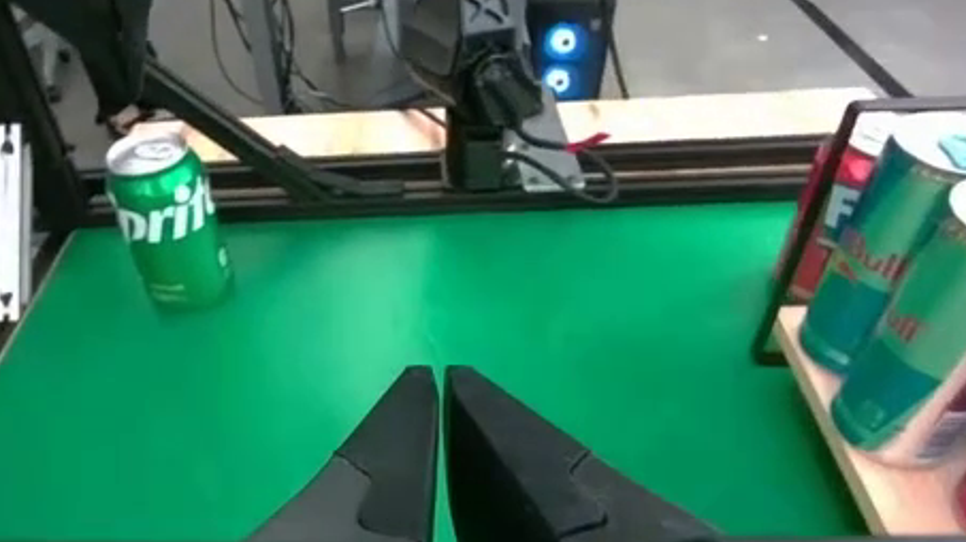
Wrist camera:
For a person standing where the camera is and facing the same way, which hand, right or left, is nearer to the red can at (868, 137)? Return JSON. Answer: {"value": "right"}
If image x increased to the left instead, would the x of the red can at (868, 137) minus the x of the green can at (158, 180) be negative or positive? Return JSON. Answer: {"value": "negative"}
